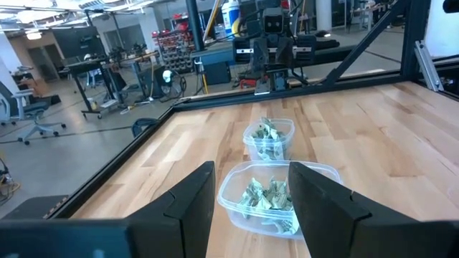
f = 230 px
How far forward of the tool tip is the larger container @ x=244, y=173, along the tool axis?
17.5cm from the fingertips.
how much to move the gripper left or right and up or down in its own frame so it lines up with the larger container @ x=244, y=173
Move the gripper 0.7cm right and 10.2cm down.
